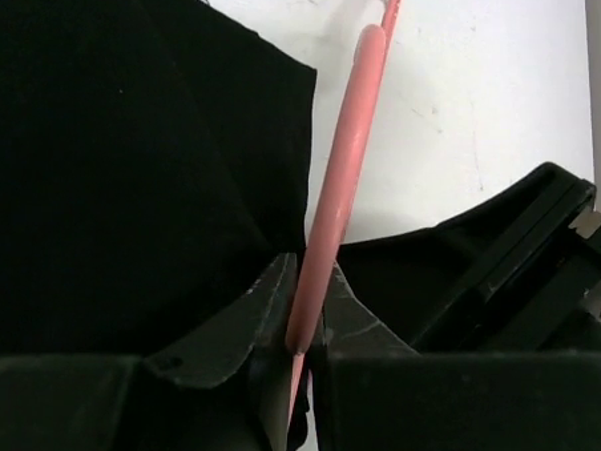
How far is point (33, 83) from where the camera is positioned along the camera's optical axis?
200 mm

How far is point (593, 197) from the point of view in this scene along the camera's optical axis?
14.9cm

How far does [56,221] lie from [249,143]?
9.0 centimetres

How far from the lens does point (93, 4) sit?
0.682ft

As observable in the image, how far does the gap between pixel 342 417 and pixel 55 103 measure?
0.672ft

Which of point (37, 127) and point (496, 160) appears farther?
point (496, 160)

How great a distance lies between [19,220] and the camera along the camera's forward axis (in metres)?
0.200

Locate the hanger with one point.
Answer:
[349, 137]

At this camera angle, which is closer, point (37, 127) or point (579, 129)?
point (37, 127)

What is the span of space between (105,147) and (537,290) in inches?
6.75

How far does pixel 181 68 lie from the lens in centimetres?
23.0

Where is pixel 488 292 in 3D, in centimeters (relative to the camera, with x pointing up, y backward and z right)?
(-1.9, -14.4, 5.3)

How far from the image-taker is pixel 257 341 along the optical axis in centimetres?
8.6

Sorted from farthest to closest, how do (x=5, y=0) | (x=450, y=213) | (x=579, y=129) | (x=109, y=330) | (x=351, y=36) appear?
(x=579, y=129) → (x=450, y=213) → (x=351, y=36) → (x=109, y=330) → (x=5, y=0)

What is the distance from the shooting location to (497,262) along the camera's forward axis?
0.482ft

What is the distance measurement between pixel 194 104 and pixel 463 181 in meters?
0.190

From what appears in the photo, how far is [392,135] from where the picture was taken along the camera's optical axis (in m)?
0.302

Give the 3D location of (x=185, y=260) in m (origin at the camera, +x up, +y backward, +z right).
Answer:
(-0.015, -0.234, -0.050)
